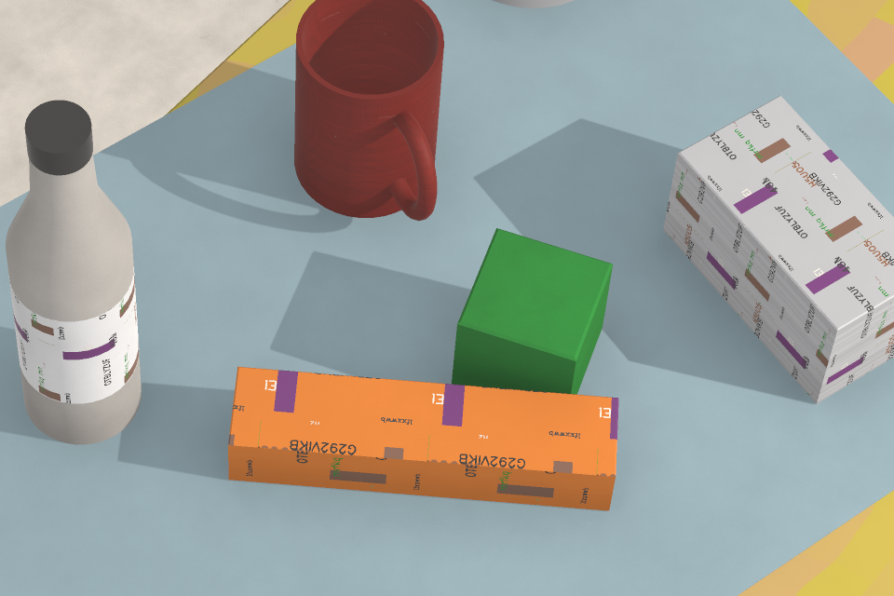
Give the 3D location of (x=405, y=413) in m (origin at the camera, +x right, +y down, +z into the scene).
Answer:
(-0.021, 0.058, 1.560)

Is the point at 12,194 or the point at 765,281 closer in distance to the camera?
the point at 765,281

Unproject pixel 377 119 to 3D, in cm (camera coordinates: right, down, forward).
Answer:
(-3.6, -9.1, 159.5)

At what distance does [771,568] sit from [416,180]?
28.4 centimetres

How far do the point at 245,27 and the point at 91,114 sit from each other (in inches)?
5.90

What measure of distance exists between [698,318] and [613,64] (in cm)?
17.2

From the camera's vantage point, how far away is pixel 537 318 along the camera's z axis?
5.128ft

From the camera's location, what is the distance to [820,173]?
1.61m

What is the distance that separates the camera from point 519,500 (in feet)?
5.16

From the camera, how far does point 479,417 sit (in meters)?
1.56

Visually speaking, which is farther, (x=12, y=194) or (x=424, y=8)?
(x=12, y=194)

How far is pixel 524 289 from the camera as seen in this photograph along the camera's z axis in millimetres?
1572

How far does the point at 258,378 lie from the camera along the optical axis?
1.57m

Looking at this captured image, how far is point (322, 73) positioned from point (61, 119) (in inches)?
11.10

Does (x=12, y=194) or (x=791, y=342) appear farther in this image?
(x=12, y=194)

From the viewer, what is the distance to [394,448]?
5.080ft

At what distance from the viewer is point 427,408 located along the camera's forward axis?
5.125 feet
